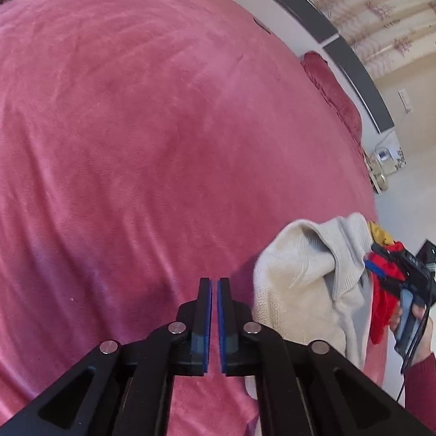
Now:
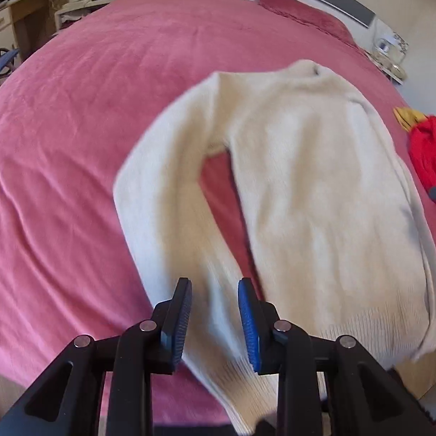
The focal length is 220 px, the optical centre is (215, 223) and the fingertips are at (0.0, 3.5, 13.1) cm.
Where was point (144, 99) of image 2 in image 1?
[152, 105]
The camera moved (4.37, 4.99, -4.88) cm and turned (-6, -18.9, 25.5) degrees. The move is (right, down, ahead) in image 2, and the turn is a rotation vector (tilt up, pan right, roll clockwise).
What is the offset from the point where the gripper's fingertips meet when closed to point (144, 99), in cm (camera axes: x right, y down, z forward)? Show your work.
In image 1: (152, 105)
Lens distortion: large, but it has little effect on this depth
Corrected for the turn = (152, 105) rotated by (6, 18.9, -25.5) degrees = (174, 108)
Parallax in x = 174 − 144 = 30 px
Pixels from centre = 174 − 215 = -41 px
Depth = (focal length × move right − pixels from centre × move ahead) ÷ parallax = (220 × 4.37 − (-41) × (-4.88)) ÷ 30 = (961.4 − 200.08) ÷ 30 = 761.32 ÷ 30 = 25.4 cm
Right of the camera ≈ -9.5 cm
Down from the camera ≈ -16.9 cm
Offset = (right, down, depth) − fingertips = (-9.5, -16.9, 25.4) − (0.0, 3.5, 13.1) = (-9.5, -20.4, 12.3) cm
Is that point where the fingertips would close? no
